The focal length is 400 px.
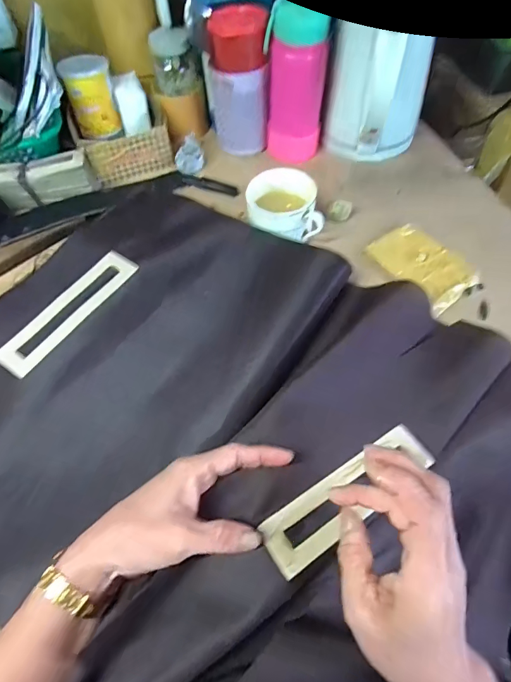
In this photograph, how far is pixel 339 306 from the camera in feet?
1.493

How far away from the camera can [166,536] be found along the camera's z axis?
0.270m

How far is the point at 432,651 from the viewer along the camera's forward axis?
222mm

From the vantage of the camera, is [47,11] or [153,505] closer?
[153,505]

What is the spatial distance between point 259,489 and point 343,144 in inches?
21.23

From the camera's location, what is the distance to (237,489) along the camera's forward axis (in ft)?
1.044

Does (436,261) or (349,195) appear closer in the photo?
(436,261)

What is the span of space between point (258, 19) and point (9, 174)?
0.399 m

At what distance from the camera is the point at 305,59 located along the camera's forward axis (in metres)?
0.529

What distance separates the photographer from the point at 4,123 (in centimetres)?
60.8

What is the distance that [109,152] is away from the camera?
0.582 meters

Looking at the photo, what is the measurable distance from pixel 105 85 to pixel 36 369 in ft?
1.488

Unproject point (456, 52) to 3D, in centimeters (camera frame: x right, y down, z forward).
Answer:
(38.1, -54.8, 76.6)

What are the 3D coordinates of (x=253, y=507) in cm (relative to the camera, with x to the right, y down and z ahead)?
(-0.1, 13.0, 31.7)

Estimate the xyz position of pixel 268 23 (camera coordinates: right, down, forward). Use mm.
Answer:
(17, -405, 514)

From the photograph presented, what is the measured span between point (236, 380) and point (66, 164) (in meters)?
0.412

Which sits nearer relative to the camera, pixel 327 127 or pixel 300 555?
pixel 300 555

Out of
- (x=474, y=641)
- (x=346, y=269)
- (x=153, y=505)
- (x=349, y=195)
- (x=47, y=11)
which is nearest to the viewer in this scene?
(x=153, y=505)

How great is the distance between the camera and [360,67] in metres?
0.530

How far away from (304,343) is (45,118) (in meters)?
0.471

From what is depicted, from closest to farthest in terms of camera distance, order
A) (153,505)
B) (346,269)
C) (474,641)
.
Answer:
(153,505)
(474,641)
(346,269)

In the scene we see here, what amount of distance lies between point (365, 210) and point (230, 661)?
521 millimetres

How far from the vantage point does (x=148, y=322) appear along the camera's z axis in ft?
1.363
